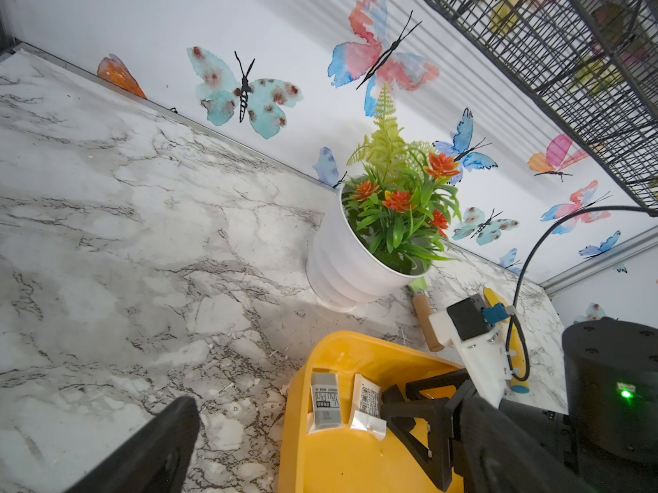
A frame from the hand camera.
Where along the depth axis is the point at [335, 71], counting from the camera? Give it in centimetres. Around 39.3 cm.
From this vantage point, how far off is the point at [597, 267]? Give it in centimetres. Around 72.0 cm.
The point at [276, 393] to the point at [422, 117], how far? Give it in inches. Around 16.7 in.
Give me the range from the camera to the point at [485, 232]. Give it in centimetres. Around 64.8 cm.
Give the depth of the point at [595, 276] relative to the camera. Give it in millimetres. Around 727 mm.
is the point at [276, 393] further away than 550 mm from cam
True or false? False.
